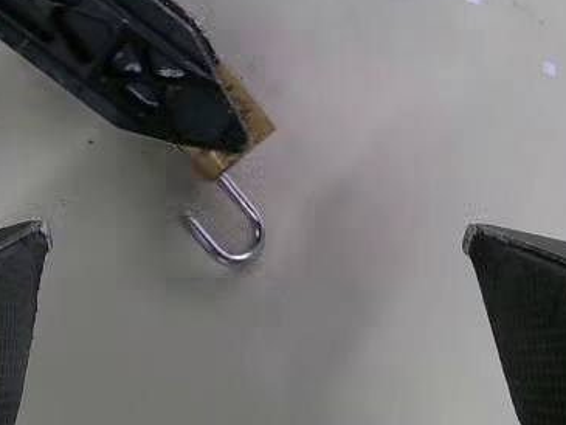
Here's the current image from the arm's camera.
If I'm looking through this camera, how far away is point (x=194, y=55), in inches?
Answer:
4.7 inches
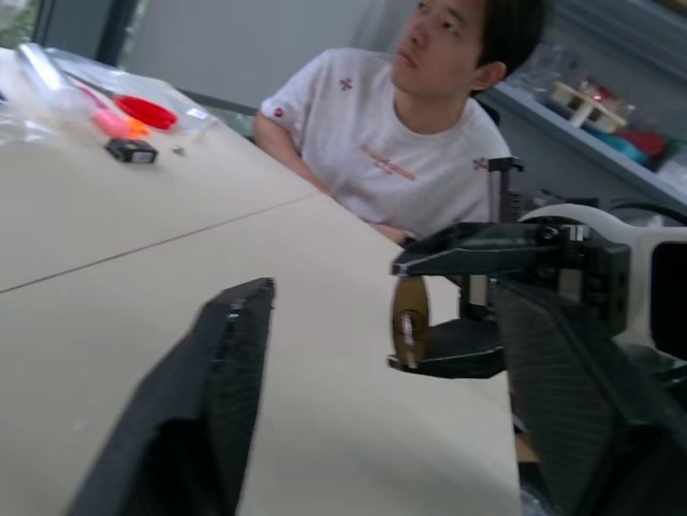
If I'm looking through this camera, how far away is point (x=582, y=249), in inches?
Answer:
6.1 inches
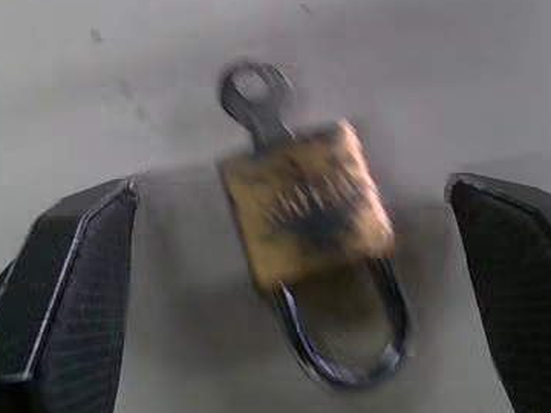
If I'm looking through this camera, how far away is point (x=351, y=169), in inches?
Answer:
3.7 inches
